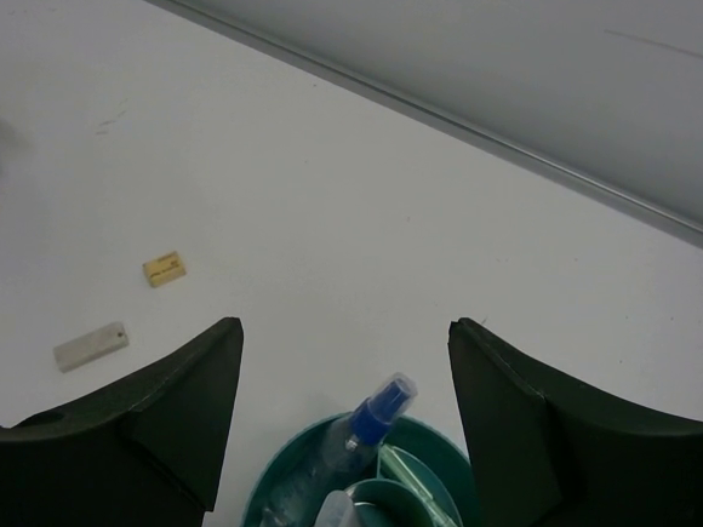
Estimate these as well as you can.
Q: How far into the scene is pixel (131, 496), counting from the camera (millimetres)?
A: Maybe 75 millimetres.
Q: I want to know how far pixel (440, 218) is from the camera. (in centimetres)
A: Estimated at 50.8 centimetres.
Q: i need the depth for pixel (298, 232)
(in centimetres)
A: Roughly 48.3 centimetres.
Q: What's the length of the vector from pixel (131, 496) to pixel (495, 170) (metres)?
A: Somewhere around 0.542 metres.
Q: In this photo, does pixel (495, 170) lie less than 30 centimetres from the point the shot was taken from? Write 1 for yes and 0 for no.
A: 0
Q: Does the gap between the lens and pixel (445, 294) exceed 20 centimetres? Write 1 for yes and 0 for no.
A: 1
